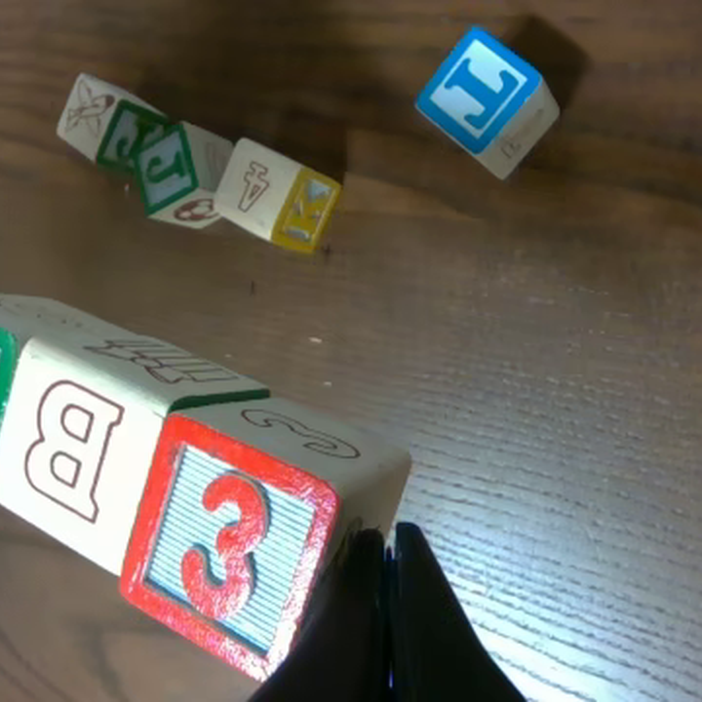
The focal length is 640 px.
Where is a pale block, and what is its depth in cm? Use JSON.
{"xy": [98, 389], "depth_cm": 9.5}
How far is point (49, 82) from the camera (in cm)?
32.4
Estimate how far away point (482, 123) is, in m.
0.190
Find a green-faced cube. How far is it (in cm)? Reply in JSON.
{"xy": [180, 162], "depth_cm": 24.4}
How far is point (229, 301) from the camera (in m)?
0.271
